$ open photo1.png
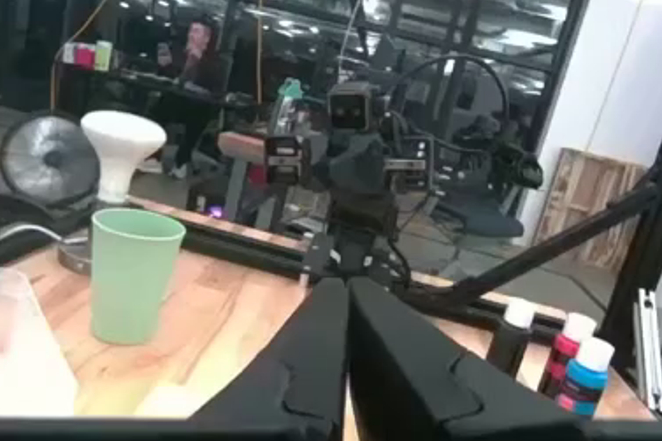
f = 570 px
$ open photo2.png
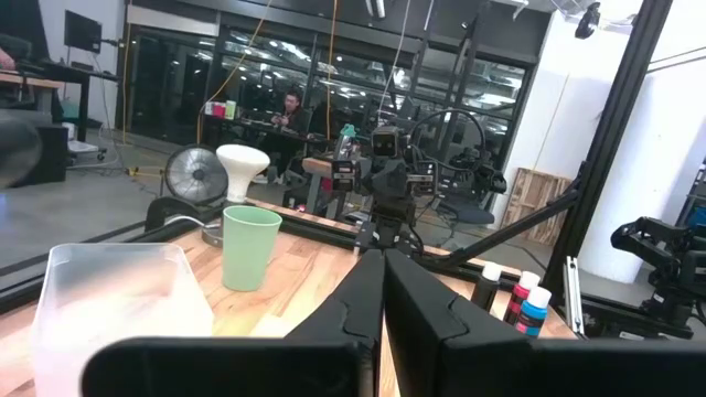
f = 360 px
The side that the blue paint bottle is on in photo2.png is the right.
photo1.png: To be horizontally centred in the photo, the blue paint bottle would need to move left.
